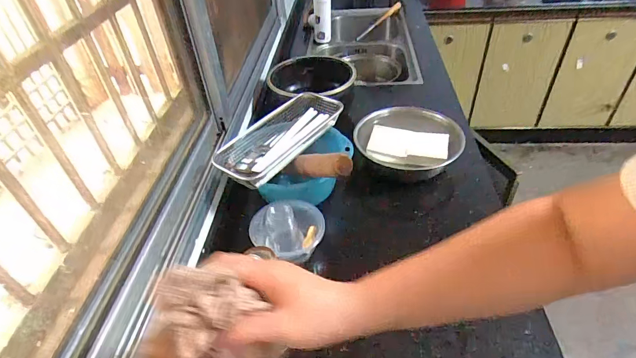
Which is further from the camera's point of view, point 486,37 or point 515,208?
point 486,37

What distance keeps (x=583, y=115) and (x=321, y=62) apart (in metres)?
1.651

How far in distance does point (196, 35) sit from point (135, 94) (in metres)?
0.244

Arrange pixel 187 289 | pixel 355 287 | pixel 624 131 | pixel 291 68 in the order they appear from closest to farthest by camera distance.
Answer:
1. pixel 187 289
2. pixel 355 287
3. pixel 291 68
4. pixel 624 131

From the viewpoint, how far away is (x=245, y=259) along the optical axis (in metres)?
0.328

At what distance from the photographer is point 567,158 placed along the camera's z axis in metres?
2.018

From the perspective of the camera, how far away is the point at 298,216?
743mm

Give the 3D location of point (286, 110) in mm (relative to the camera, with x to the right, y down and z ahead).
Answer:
(-69, -149, 831)

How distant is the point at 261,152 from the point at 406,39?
2.813 feet

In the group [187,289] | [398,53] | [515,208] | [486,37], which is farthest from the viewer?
[486,37]

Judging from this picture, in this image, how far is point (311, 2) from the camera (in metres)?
1.389

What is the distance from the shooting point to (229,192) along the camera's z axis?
77.1 centimetres

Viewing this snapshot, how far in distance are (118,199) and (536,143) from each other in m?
2.029

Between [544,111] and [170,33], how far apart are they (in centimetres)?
194.5

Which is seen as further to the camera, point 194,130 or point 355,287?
point 194,130

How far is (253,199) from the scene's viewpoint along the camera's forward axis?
79.2 cm

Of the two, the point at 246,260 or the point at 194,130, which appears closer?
the point at 246,260

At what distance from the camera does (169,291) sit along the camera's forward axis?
0.286 m

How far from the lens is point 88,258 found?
0.640m

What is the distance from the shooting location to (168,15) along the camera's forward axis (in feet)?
2.247

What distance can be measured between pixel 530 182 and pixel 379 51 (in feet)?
4.008

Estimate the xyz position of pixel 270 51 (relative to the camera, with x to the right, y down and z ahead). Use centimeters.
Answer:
(-19.5, -52.7, 157.2)

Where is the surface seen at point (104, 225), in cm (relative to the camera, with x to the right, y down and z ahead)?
(-37.4, 8.1, 66.8)
